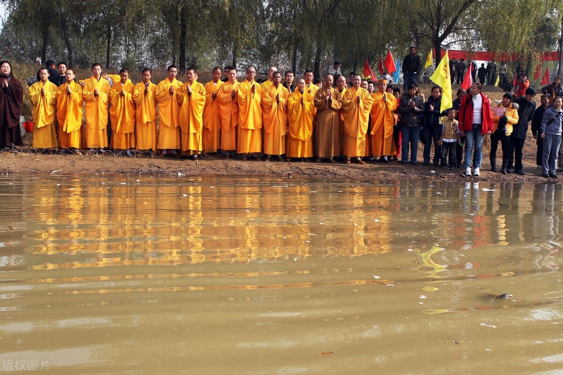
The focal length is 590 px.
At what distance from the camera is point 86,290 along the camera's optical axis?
369cm

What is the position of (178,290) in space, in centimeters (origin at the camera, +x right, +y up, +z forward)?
(-65, -65, 375)

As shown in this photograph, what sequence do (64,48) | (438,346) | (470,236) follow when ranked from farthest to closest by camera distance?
(64,48) > (470,236) > (438,346)

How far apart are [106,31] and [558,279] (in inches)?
859

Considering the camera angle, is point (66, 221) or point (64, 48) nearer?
point (66, 221)

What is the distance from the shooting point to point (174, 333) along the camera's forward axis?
314 centimetres

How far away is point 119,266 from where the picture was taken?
4.20m

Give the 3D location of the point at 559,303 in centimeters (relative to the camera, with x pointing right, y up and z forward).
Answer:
(174, -73, 373)

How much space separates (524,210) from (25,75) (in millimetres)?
13550

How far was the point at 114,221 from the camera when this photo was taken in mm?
5730

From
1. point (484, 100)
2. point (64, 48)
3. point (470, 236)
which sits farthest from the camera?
point (64, 48)

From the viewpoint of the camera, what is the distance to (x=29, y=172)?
971 cm

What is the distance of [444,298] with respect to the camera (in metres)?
3.74

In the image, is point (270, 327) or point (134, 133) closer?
point (270, 327)

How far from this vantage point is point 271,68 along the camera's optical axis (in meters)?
11.7

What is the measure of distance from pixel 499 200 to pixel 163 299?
18.9 ft

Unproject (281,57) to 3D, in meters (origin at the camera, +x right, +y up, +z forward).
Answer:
(0.01, 5.49, 25.05)

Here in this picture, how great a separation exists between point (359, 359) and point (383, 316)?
0.56m

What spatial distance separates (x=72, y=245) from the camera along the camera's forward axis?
474cm

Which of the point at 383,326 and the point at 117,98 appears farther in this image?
the point at 117,98

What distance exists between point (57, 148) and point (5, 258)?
25.0 feet

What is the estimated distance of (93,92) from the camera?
36.7ft

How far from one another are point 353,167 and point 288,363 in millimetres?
8253
